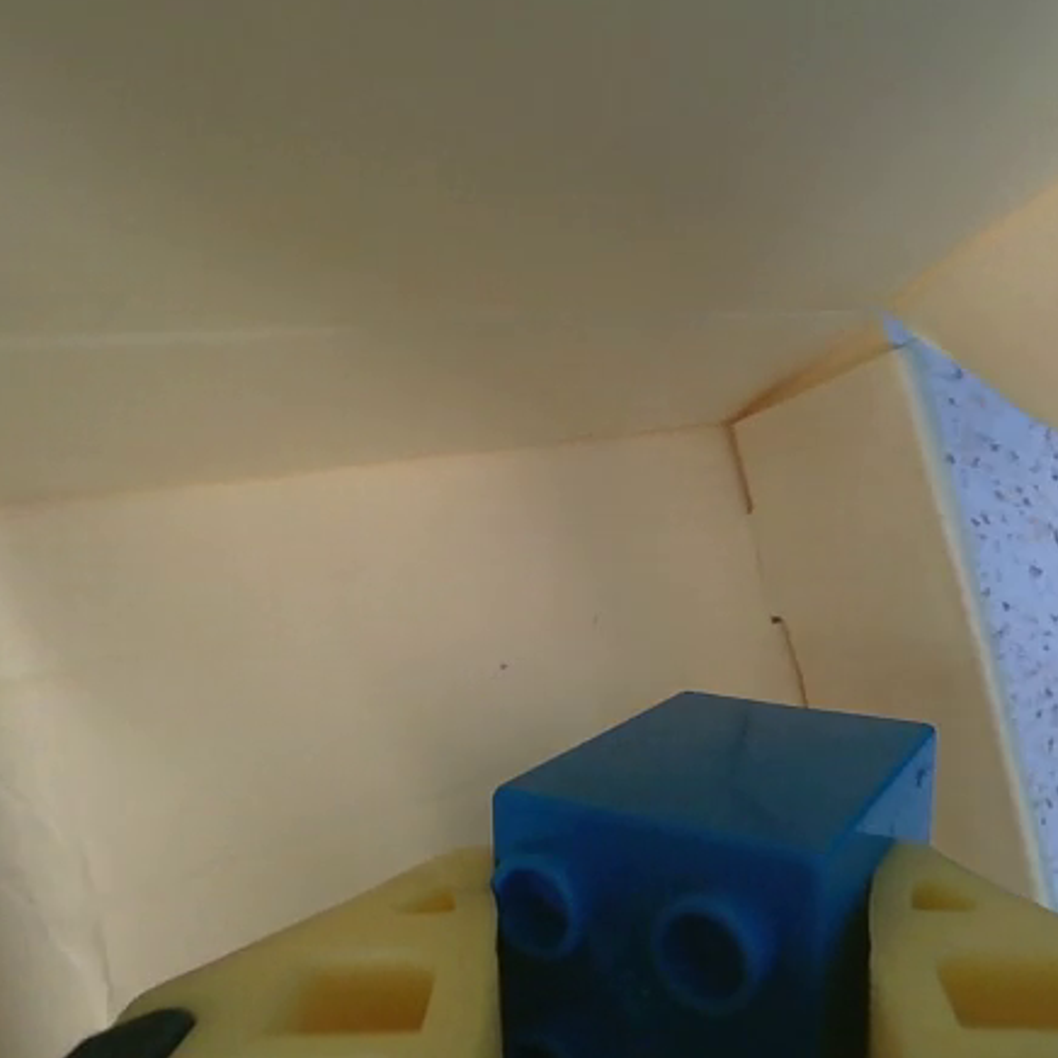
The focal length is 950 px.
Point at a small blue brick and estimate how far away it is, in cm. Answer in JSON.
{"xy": [687, 860], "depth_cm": 7.2}
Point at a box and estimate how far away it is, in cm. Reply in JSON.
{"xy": [404, 379], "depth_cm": 11.4}
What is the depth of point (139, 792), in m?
0.12
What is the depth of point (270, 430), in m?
0.12
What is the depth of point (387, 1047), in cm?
6.0
